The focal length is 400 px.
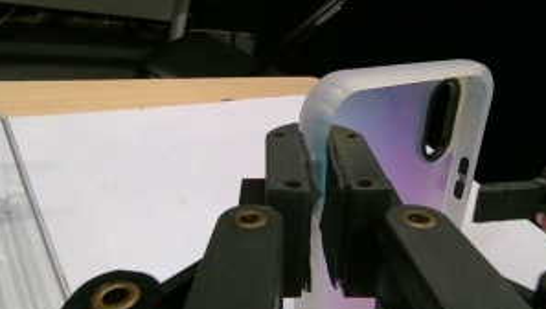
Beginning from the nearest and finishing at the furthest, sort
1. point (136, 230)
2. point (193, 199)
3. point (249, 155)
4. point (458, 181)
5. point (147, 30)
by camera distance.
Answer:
1. point (458, 181)
2. point (136, 230)
3. point (193, 199)
4. point (249, 155)
5. point (147, 30)

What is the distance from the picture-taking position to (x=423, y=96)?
0.529 ft

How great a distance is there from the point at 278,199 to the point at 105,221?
0.854ft

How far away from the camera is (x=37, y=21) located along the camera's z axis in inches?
74.32

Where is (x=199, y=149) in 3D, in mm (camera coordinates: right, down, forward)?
(-76, -5, 420)

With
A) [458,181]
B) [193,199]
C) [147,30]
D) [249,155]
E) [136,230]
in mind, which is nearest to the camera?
[458,181]

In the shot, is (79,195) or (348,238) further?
(79,195)

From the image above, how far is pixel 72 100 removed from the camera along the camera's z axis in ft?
1.441

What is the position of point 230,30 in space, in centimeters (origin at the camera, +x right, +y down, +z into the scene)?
(-24.5, -72.6, 235.7)

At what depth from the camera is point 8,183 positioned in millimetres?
304

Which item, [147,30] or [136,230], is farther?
[147,30]

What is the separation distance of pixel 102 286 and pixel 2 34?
6.661 ft

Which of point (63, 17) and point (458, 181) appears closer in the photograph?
point (458, 181)

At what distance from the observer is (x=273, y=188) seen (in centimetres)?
8.5

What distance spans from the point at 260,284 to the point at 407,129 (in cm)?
12.3

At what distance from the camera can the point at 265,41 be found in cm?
142.6

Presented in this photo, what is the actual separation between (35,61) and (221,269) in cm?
184.9

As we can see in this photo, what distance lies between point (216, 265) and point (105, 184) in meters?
0.305

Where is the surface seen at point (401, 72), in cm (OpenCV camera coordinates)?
(4.0, -2.6, 12.4)

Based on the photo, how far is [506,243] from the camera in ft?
1.523

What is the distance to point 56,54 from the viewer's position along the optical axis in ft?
5.611

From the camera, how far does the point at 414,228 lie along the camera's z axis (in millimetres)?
70
